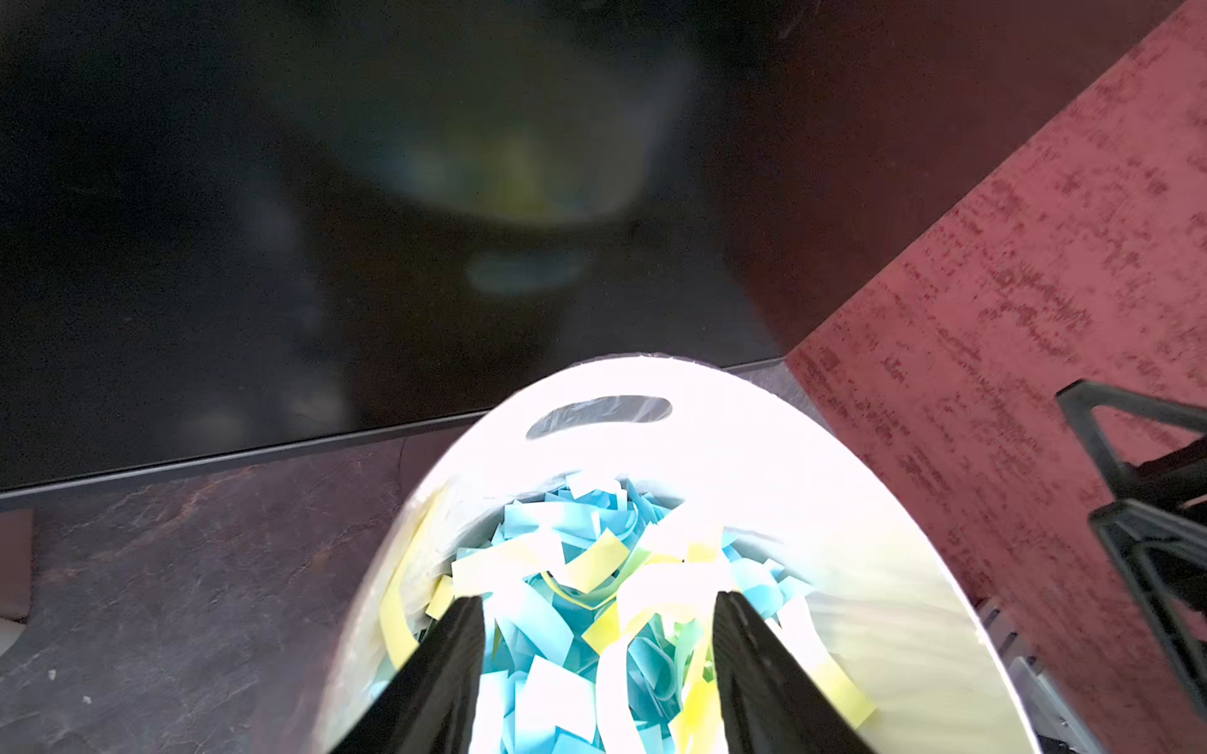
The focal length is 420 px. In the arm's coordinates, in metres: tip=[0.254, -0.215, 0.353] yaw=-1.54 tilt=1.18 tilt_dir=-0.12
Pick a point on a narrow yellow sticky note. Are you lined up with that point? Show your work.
Narrow yellow sticky note: at (605, 556)
Going straight down, the gripper lands at: (494, 684)
Error right in the picture ≈ 0.052 m
Error up in the picture ≈ 0.055 m
Picture right, in the arm's axes = (cos(yaw), sin(yaw)) = (cos(-1.54), sin(-1.54)) = (0.031, -1.000)
Picture up, in the arm's axes = (-sin(yaw), cos(yaw)) = (1.000, 0.031)
Move = error right × picture right + error up × picture up = 0.052 × (0.031, -1.000) + 0.055 × (1.000, 0.031) = (0.057, -0.050) m
New position = tip + move = (0.254, -0.215) + (0.057, -0.050) = (0.311, -0.265) m
Length of the move = √(0.057² + (-0.050)²) = 0.076 m
Lined up (within 0.02 m)? 0.076 ≥ 0.02, so no
